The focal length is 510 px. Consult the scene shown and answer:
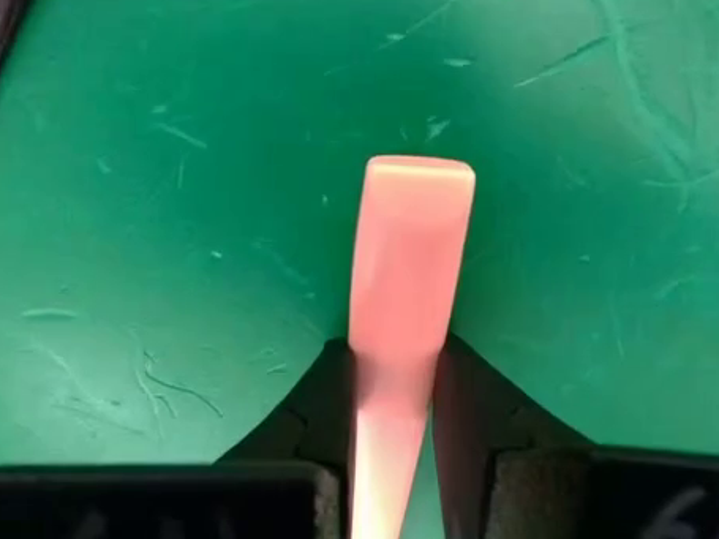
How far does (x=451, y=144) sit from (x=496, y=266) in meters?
0.028

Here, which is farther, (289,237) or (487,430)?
(289,237)

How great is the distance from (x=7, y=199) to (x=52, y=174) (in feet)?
0.042

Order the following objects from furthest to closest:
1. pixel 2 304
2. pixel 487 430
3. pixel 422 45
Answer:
pixel 2 304 → pixel 422 45 → pixel 487 430

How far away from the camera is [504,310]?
4.46 inches

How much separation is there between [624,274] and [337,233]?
0.061 m

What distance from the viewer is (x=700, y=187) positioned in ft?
0.335

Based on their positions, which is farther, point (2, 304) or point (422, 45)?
point (2, 304)

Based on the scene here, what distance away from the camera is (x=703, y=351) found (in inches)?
4.60

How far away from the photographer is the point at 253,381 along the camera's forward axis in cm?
12.2

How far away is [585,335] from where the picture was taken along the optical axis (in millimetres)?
116

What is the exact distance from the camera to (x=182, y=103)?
9.6cm

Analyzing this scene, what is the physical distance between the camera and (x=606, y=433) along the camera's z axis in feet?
0.415

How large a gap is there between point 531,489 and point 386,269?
55mm

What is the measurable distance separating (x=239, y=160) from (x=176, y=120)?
1.4 cm

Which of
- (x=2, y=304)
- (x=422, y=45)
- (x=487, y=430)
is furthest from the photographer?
(x=2, y=304)

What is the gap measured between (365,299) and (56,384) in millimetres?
83

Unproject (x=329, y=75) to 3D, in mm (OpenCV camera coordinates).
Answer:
(-6, -36, 94)

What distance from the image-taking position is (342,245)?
4.21 inches

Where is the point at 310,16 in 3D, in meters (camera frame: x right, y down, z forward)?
(-0.009, -0.045, 0.091)

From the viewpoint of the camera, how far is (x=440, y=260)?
0.340ft

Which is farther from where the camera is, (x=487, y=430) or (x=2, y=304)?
(x=2, y=304)

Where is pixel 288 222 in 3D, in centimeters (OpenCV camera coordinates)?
(-1.5, -1.0, 10.5)
